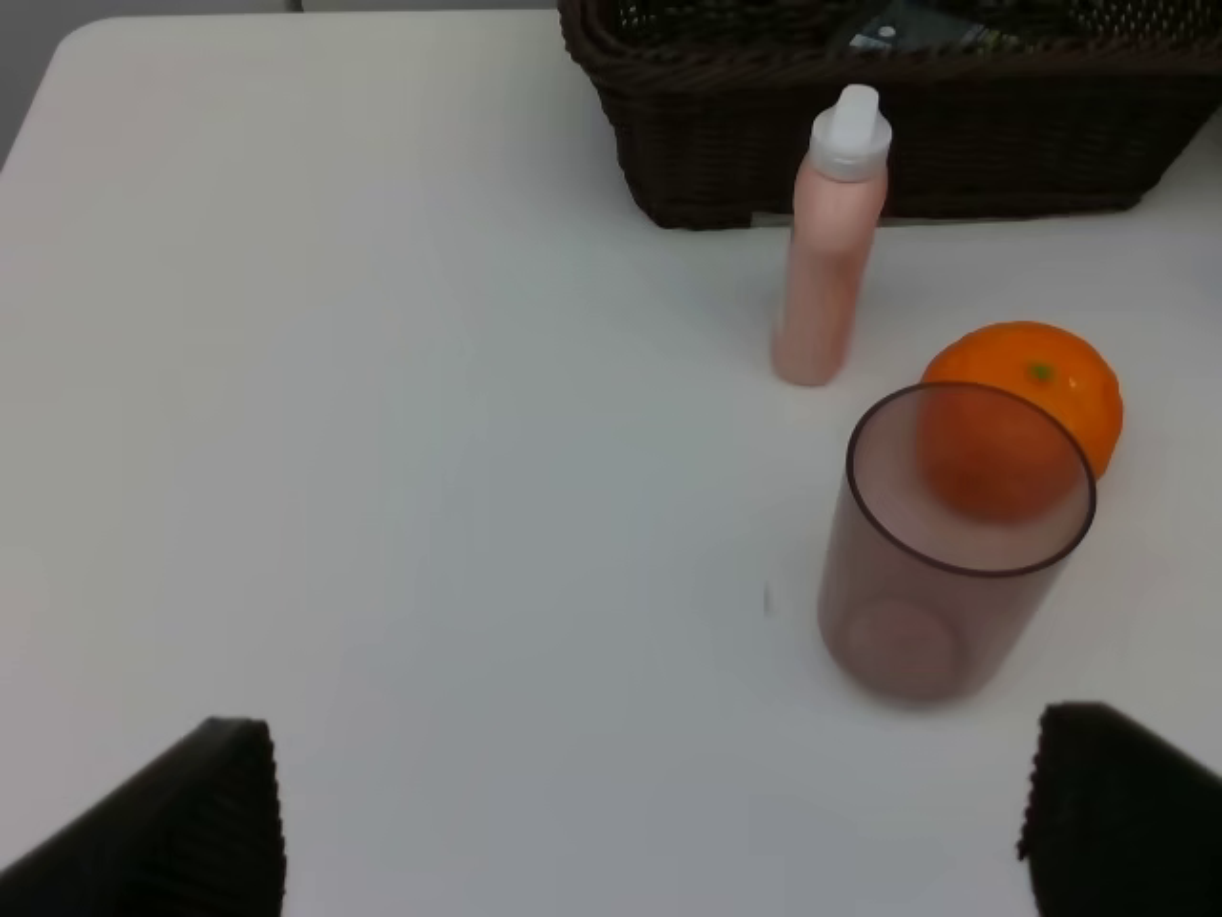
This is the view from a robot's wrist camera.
Input: Teleop here, how wide is the mauve cup so I can set the jaws? In centimeters, please. A rough figure will do.
Output: My estimate is 6 centimeters.
Input: I need the length of the mauve cup. In centimeters, please. A rough figure will do.
Output: Around 10 centimeters long.
Input: How wide do my fingers need to spread to hold the pink bottle? In centimeters, please. A rough figure will do.
Output: roughly 3 centimeters
